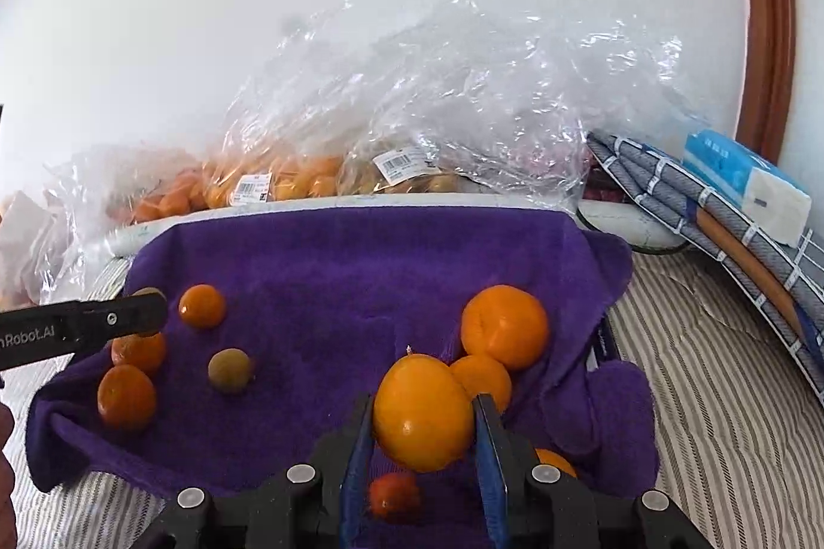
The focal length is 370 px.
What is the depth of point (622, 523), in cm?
6.2
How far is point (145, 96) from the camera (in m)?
0.329
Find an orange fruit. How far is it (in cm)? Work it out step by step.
Location: (504, 322)
Edge pixels: (463, 310), (547, 341)
Span in pixels = √((547 − 463)² + (341 − 310)²) = 90 px
Actual span ≈ 4.2 cm
Depth = focal length × actual span / span in pixels = 370 × 4.2 / 90 = 17.3 cm
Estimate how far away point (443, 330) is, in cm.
19.5
